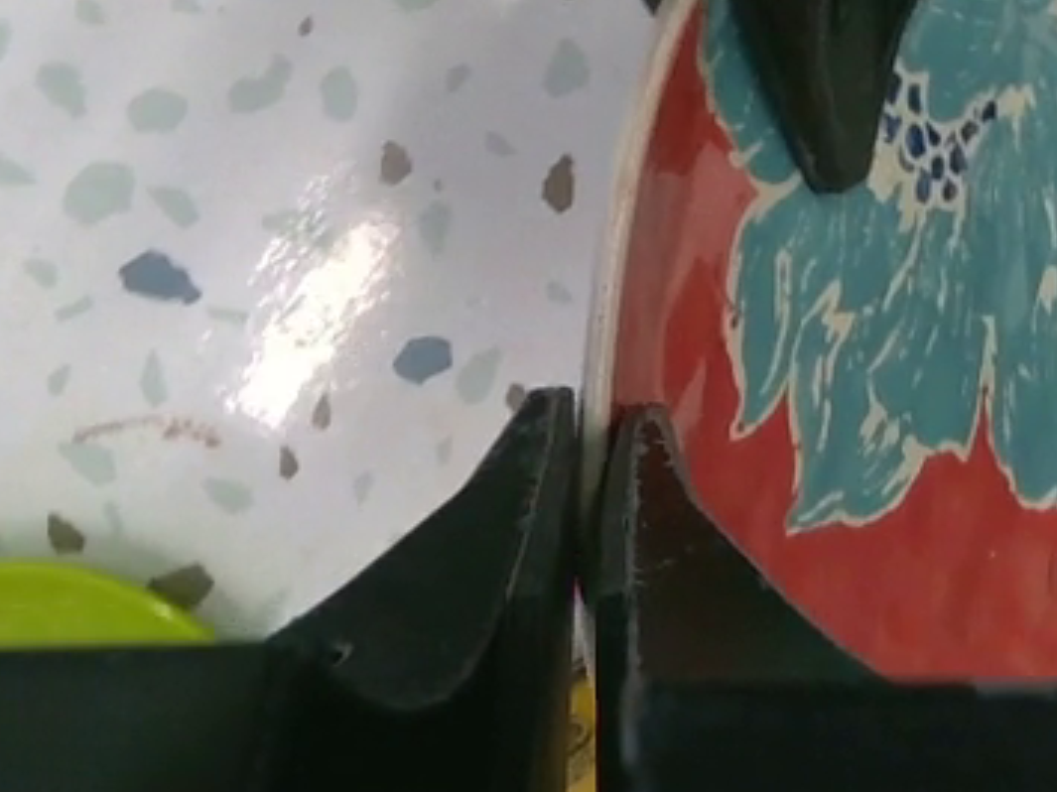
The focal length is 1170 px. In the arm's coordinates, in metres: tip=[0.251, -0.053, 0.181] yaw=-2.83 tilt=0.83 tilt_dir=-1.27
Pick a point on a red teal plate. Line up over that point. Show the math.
Red teal plate: at (912, 370)
Where the gripper would land: (617, 318)
Gap right in the image ≈ 0.055 m
Gap up in the image ≈ -0.001 m
Image right, in the arm's axes = (cos(yaw), sin(yaw)) = (cos(-2.83), sin(-2.83)) = (-0.952, -0.307)
Image up, in the arm's axes = (-sin(yaw), cos(yaw)) = (0.307, -0.952)
Move = gap right · image right + gap up · image up = 0.055 · (-0.952, -0.307) + (-0.001) · (0.307, -0.952) = (-0.053, -0.016) m
Goal = tip + move = (0.251, -0.053) + (-0.053, -0.016) = (0.198, -0.069) m
Length of the move = √((-0.053)² + (-0.016)²) = 0.055 m
Lined up before moving (within 0.02 m)? 0.055 ≥ 0.02, so no
